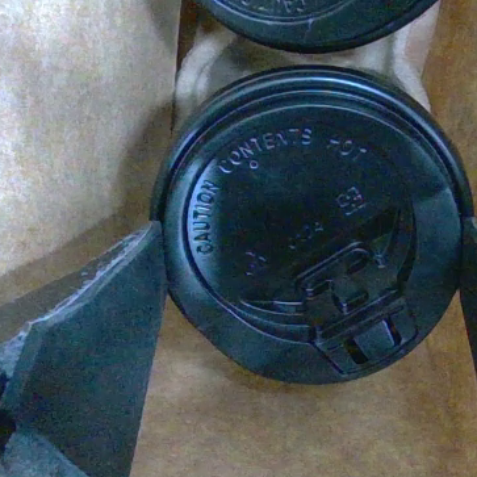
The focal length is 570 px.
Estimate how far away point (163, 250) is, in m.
0.137
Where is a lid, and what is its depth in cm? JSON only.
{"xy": [312, 204], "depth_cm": 14.4}
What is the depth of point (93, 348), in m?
0.096
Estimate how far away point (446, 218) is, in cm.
14.2
